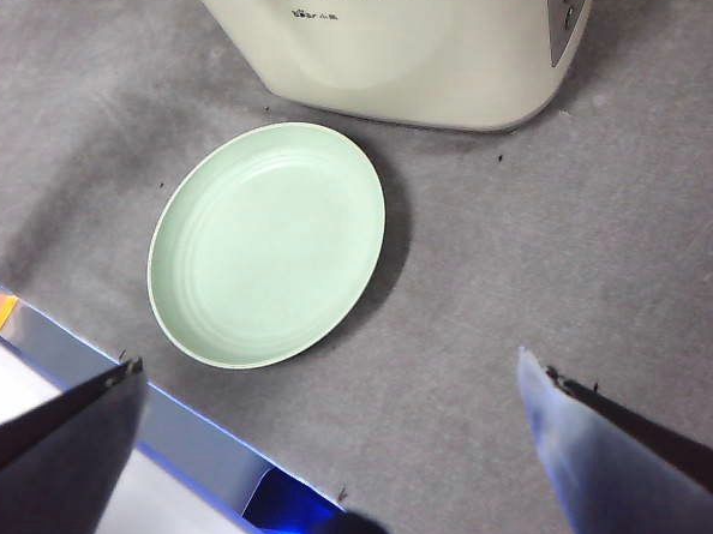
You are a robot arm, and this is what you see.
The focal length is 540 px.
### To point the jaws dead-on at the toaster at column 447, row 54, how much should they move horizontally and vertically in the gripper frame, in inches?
right 2.5 / up 2.9

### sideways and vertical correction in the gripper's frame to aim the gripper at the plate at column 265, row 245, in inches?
left 2.2 / down 2.5

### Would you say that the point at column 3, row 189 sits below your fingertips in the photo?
no

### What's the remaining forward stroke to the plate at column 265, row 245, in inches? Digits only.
11.3

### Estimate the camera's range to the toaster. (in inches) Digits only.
12.5

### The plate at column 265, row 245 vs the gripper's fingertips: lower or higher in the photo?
higher

